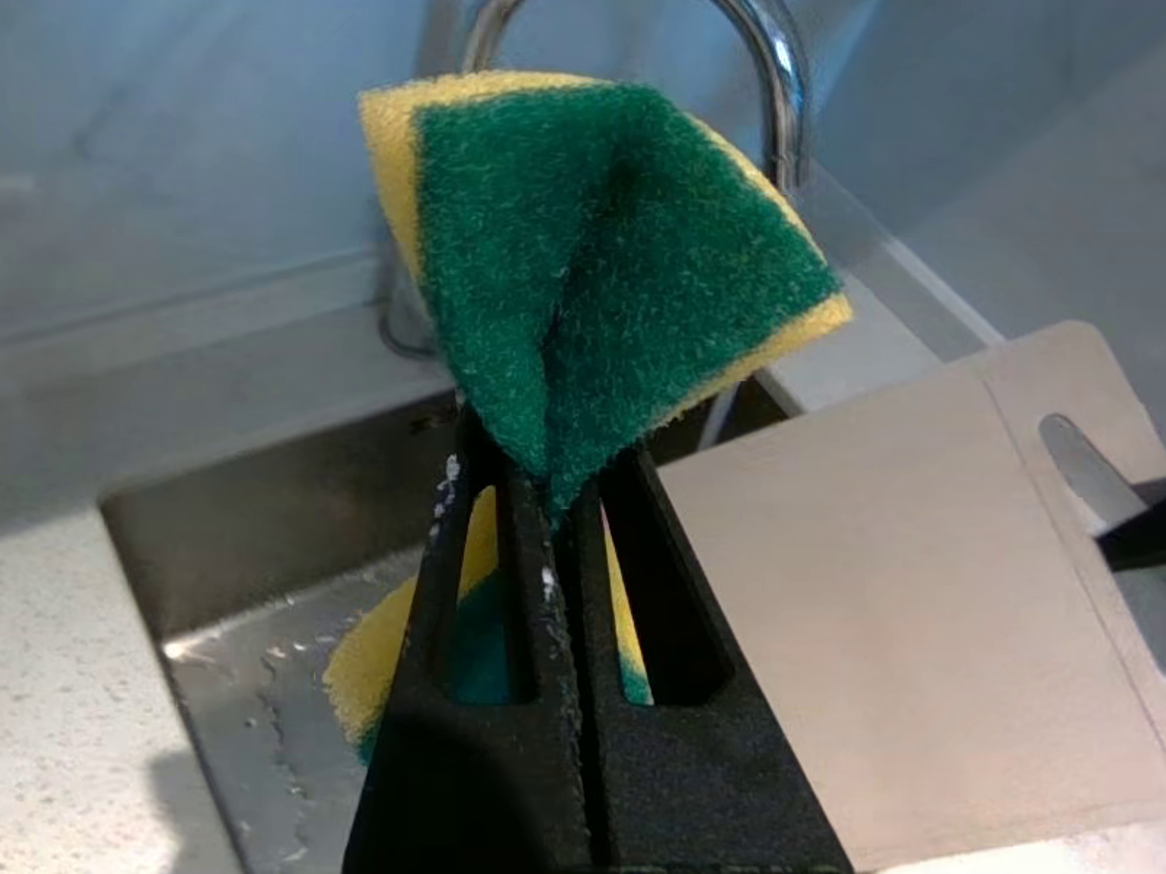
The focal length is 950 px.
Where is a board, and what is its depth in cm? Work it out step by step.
Location: (906, 599)
Endpoints: (889, 387), (1103, 828)
Apparent size = sqrt((1103 - 889)^2 + (828 - 387)^2) = 490 px
Real size: about 21.2 cm
Depth = focal length * real size / apparent size = 950 * 21.2 / 490 = 41.1 cm
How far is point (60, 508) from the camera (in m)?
0.543
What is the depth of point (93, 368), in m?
0.600
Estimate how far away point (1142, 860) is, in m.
0.488
